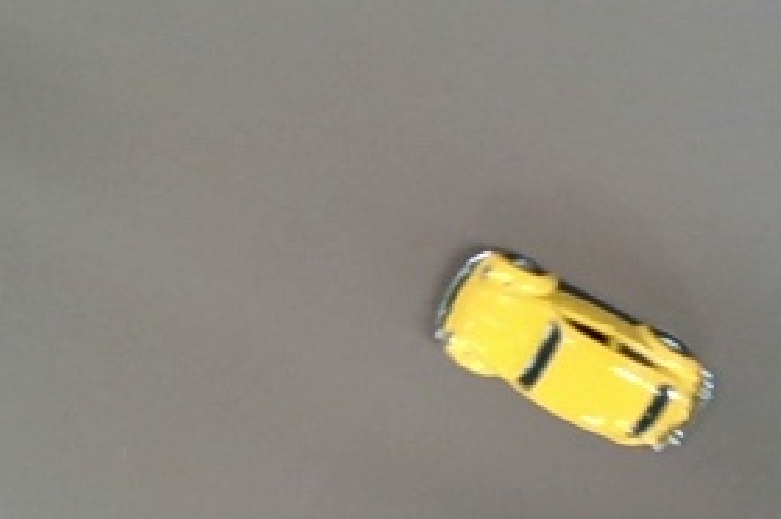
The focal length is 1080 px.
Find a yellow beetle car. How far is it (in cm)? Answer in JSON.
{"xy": [589, 364], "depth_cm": 41.1}
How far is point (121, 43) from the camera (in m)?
0.407
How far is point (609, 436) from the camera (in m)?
0.436
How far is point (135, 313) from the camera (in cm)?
45.3
